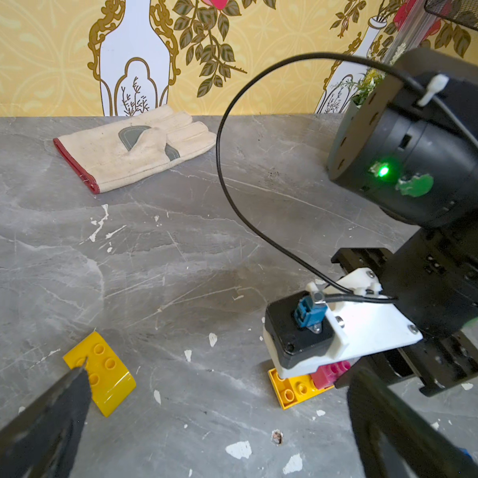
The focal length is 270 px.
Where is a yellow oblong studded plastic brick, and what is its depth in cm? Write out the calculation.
Pixel: (101, 378)
Edges: (79, 344), (122, 401)
Span in the image = sqrt((122 - 79)^2 + (401 - 344)^2) = 71 px
Actual span ≈ 6.0 cm
Distance from the camera = focal length * actual span / span in the image = 270 * 6.0 / 71 = 22.8 cm
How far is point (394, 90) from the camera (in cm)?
12.2
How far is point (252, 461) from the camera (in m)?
0.225
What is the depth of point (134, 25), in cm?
44.0
